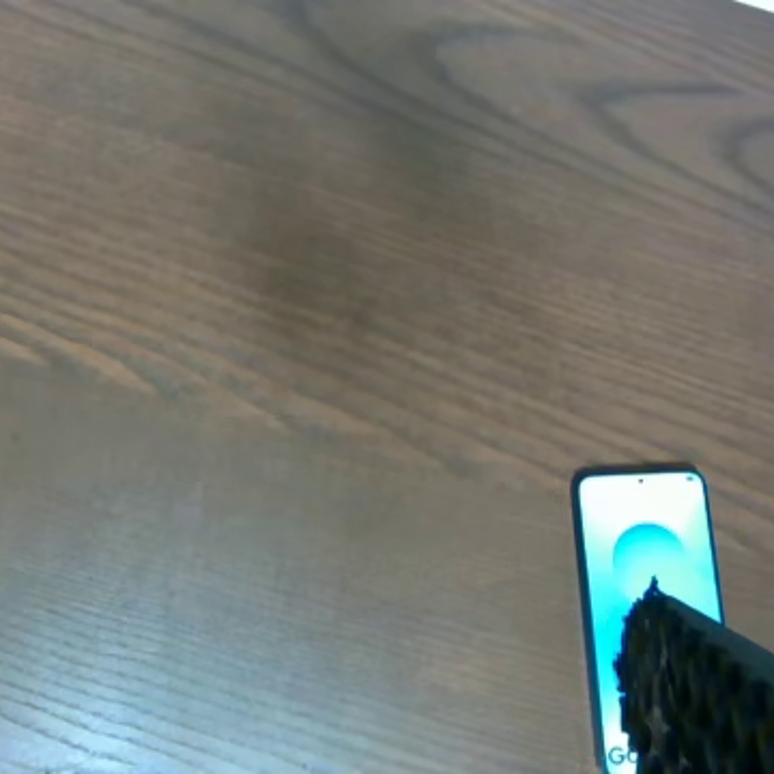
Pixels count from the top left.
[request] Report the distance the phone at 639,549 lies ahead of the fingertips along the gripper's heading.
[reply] About 22.8 cm, forward only.
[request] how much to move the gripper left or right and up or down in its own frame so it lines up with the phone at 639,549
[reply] The gripper should go 18.1 cm right and 17.1 cm down.
